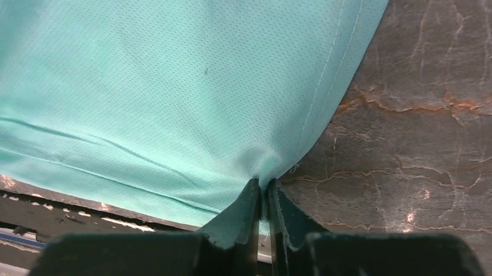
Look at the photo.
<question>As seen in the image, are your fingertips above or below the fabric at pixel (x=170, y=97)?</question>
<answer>Below</answer>
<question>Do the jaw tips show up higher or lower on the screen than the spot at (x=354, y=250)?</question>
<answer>Higher</answer>
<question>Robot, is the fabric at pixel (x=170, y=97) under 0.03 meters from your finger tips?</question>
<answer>No</answer>
